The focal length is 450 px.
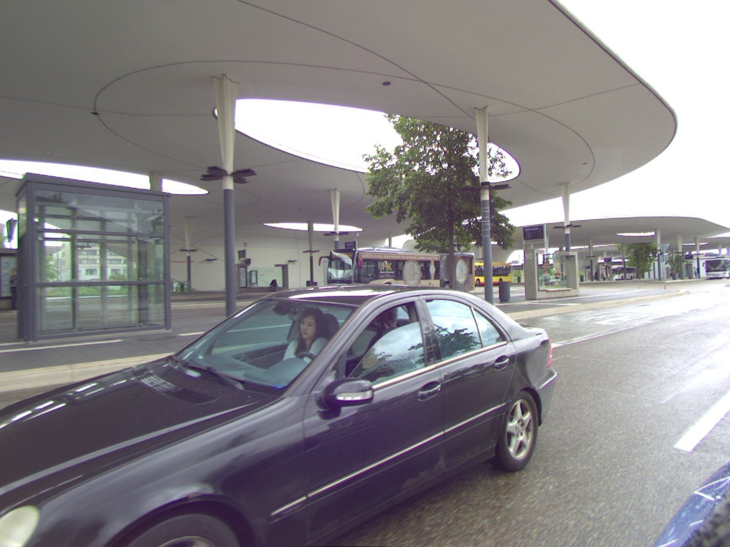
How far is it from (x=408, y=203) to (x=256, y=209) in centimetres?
1939

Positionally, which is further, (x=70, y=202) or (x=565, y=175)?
(x=565, y=175)

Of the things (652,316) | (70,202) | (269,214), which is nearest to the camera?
(70,202)

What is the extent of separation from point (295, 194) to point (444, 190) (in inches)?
524

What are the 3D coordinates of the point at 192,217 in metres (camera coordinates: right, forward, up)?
(-15.02, 38.76, 4.70)

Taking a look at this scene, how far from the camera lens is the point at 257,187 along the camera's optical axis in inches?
1105

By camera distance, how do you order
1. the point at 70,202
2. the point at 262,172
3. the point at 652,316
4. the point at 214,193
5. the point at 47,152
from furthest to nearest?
the point at 214,193
the point at 262,172
the point at 47,152
the point at 652,316
the point at 70,202

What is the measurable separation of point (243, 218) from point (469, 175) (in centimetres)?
2443

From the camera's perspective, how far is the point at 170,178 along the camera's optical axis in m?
26.2

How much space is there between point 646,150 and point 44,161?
31140 mm

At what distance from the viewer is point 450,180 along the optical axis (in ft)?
66.7

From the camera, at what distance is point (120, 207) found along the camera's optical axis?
9.84 m

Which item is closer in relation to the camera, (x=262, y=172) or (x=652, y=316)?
(x=652, y=316)

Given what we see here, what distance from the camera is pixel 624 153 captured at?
80.2ft

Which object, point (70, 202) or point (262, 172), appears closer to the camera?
point (70, 202)

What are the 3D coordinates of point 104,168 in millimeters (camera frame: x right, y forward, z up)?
(-14248, 24054, 5522)

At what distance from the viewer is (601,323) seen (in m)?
12.9

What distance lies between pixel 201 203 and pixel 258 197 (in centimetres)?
524

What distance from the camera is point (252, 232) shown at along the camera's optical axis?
5075cm

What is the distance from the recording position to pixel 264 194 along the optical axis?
30.6 metres

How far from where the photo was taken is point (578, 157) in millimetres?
24438

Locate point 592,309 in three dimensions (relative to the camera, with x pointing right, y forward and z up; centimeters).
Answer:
(843, 1726, -128)

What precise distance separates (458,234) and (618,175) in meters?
15.8
